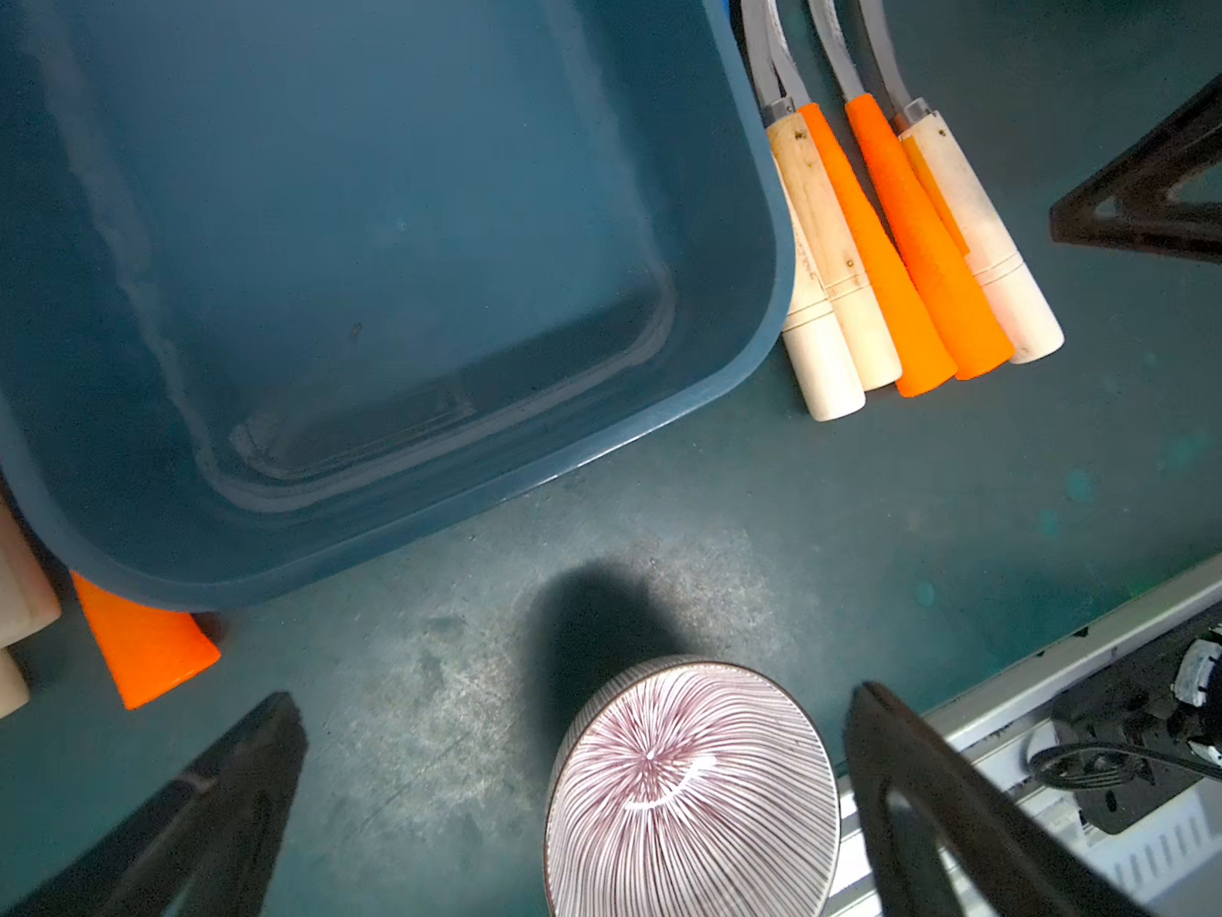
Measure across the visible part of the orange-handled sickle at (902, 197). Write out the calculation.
Real size ≈ 14.4 cm
Edge pixels: (853, 98), (989, 370)
Apparent size = sqrt((989 - 853)^2 + (370 - 98)^2) = 304 px
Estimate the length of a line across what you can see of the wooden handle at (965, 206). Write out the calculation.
Real size ≈ 12.2 cm
Edge pixels: (920, 119), (1042, 356)
Apparent size = sqrt((1042 - 920)^2 + (356 - 119)^2) = 267 px
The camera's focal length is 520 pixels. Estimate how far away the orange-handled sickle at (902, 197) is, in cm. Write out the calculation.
Distance = focal length * real size / apparent size = 520 * 14.4 / 304 = 24.6 cm
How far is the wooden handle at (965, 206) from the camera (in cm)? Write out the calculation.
Distance = focal length * real size / apparent size = 520 * 12.2 / 267 = 23.8 cm
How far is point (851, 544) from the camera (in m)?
0.265
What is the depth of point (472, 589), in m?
0.230
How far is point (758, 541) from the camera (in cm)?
25.6
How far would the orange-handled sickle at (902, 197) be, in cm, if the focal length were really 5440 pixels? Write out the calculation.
Distance = focal length * real size / apparent size = 5440 * 14.4 / 304 = 257.7 cm
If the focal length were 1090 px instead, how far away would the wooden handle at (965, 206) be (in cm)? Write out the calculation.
Distance = focal length * real size / apparent size = 1090 * 12.2 / 267 = 49.8 cm
